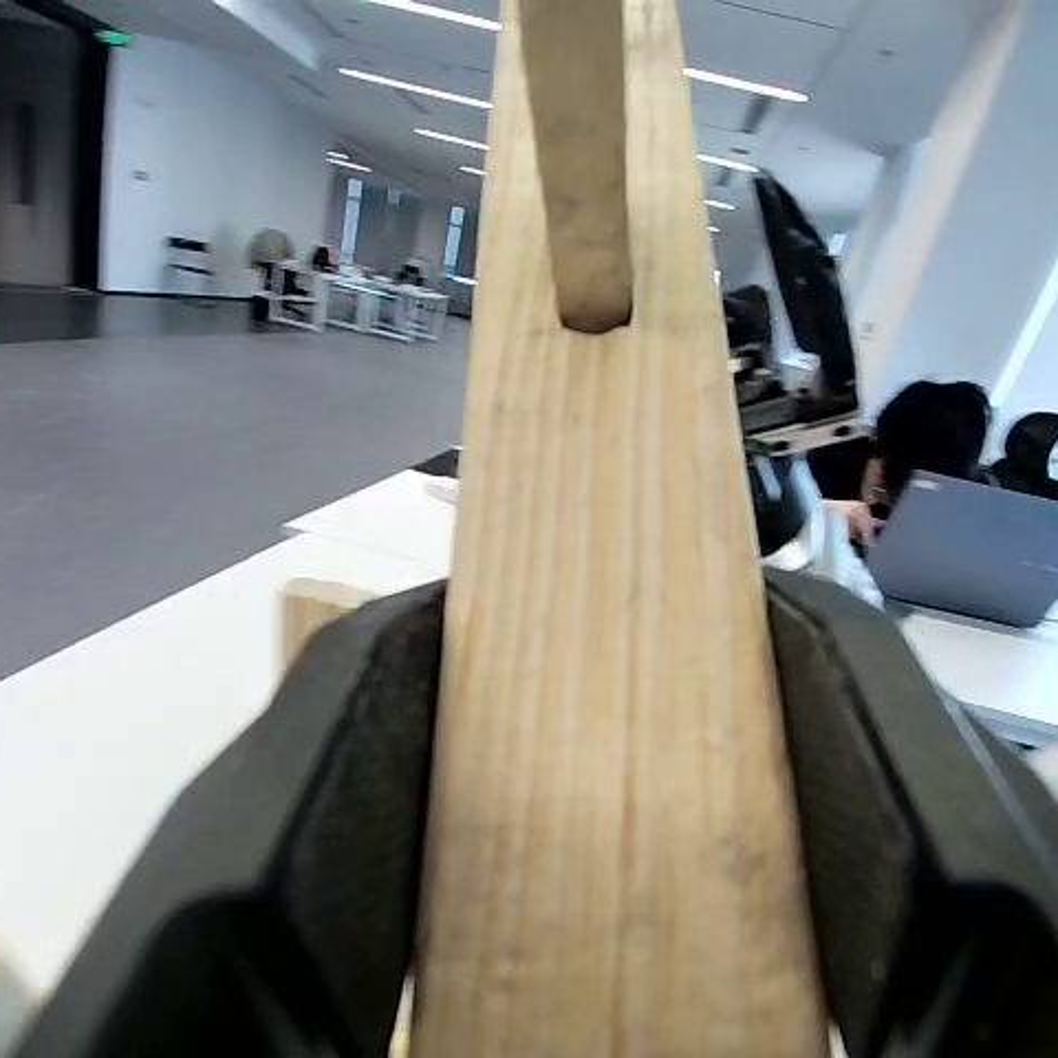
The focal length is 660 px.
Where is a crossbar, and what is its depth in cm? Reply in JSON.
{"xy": [578, 157], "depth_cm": 8.4}
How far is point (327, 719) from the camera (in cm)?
6.0
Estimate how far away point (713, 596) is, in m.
0.08
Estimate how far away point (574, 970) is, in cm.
6.8
